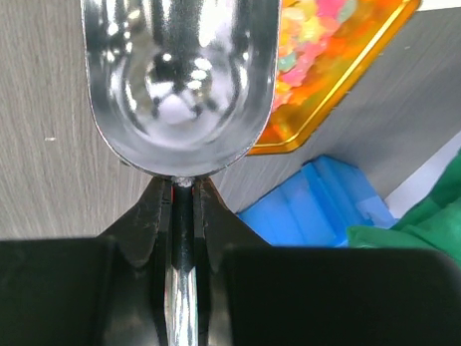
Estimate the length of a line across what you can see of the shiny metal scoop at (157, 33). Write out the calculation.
True size: about 6.5 cm
Edge pixels: (85, 33), (277, 33)
Size in pixels = 277 - 85 = 192 px
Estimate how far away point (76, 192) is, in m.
0.396
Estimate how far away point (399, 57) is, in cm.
38.9
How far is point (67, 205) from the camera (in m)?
0.411
